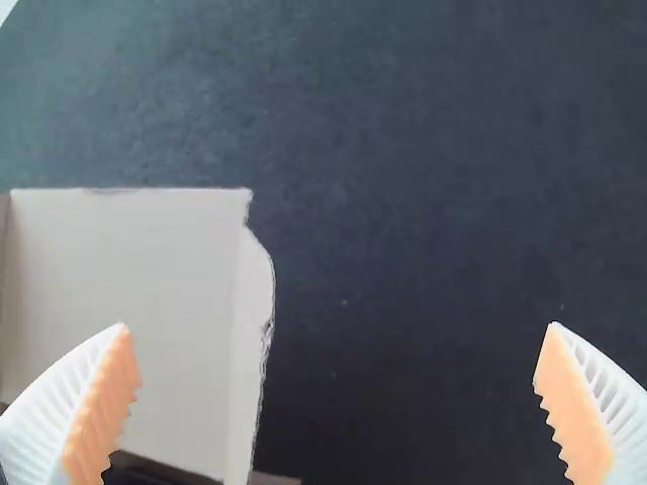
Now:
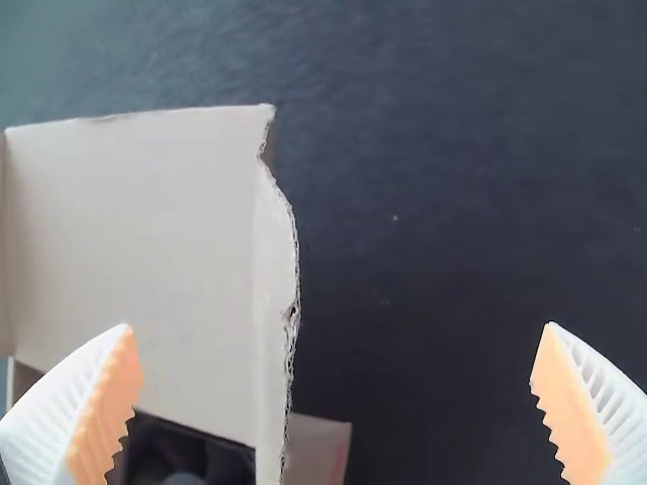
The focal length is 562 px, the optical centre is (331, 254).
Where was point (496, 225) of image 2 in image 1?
[433, 307]
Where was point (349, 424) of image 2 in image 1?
[300, 479]
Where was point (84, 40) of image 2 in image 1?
[72, 123]
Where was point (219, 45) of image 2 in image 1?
[196, 141]
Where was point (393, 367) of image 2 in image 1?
[339, 429]
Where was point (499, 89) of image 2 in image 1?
[441, 188]
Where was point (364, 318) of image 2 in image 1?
[314, 387]
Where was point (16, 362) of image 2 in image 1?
[2, 402]
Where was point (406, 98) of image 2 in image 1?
[358, 197]
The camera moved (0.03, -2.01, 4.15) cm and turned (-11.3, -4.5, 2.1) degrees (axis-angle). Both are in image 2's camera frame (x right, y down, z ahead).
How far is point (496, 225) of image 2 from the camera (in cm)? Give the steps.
Same point in image 1: (433, 307)
Lens distortion: too large to triangulate
Depth: about 27.7 cm
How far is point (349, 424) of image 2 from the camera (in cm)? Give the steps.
Same point in image 1: (300, 479)
Lens distortion: too large to triangulate
Depth: about 28.1 cm
